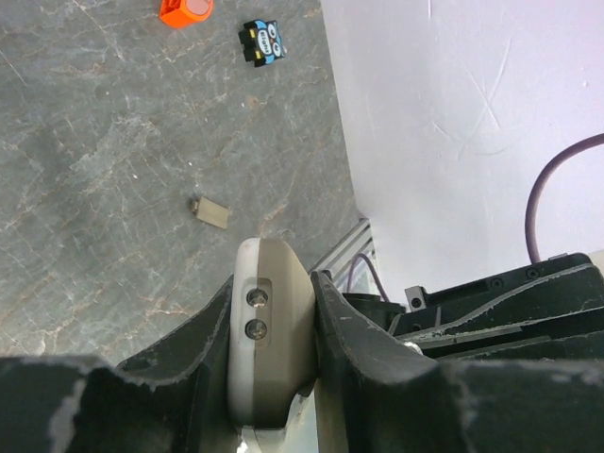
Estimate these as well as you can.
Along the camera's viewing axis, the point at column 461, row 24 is 64.2 centimeters out.
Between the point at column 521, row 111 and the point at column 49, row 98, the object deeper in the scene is the point at column 521, row 111.
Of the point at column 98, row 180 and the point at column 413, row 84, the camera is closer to the point at column 98, row 180.
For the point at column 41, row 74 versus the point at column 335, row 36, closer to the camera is the point at column 41, row 74.
